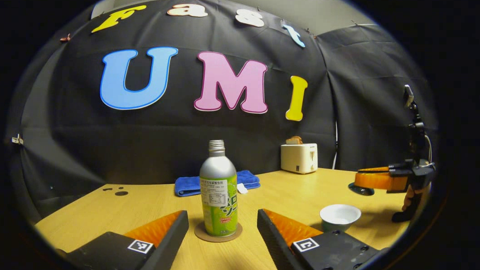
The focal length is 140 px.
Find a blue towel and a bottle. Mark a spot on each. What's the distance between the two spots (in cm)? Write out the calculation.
Blue towel: pixel (186, 182), depth: about 54.8 cm
Bottle: pixel (218, 178), depth: about 21.7 cm
Gap across the image: about 17.5 cm
Depth gap = 54.8 - 21.7 = 33.1 cm
Straight-line distance = sqrt(gap across the image^2 + depth gap^2) = sqrt(17.5^2 + 33.1^2) = 37.4 cm
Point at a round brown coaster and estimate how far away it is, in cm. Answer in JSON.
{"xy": [200, 232], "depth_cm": 24.1}
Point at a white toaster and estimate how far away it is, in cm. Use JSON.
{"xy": [299, 155], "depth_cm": 67.3}
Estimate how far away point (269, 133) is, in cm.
70.9
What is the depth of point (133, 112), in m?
0.502
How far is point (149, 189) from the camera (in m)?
0.516
